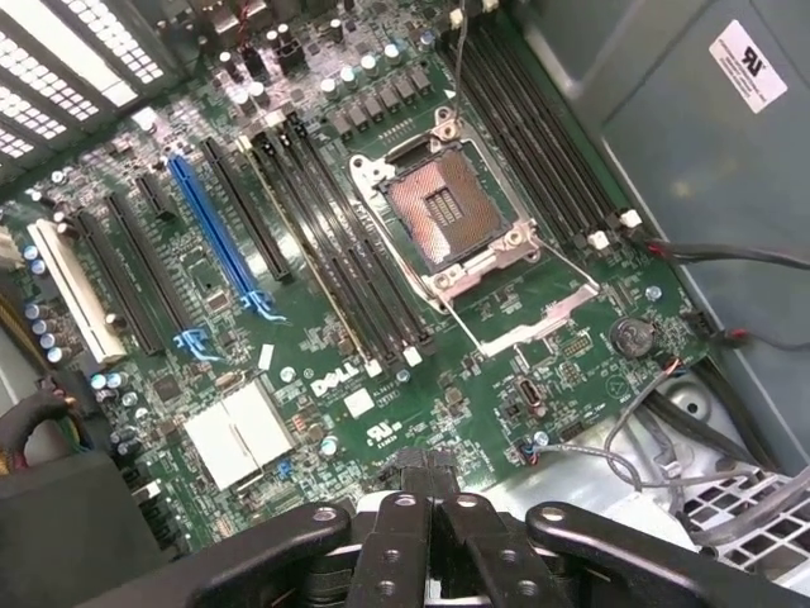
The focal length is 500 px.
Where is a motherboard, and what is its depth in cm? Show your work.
Location: (338, 256)
Opposite edges: (114, 429), (579, 127)
Span in pixels = √((579 - 114)² + (429 - 127)²) = 554 px
Physical span ≈ 31.0 cm
Distance from the camera = focal length · physical span / span in pixels = 500 · 31.0 / 554 = 28.0 cm
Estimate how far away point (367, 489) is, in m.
0.268
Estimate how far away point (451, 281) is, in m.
0.270
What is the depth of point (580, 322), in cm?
27.3
